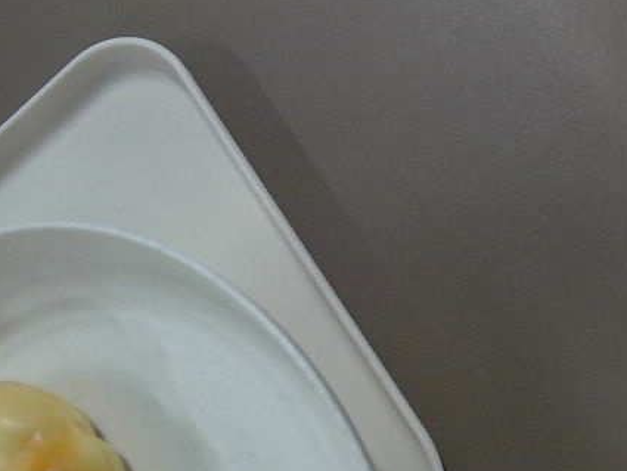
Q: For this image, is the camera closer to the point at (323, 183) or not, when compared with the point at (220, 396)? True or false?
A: false
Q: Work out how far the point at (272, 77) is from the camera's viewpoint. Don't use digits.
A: ten inches
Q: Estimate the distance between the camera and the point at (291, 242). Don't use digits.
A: nine inches
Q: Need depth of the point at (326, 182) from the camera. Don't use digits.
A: nine inches
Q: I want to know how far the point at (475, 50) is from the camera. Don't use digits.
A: nine inches
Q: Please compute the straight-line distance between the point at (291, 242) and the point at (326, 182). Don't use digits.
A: one inch
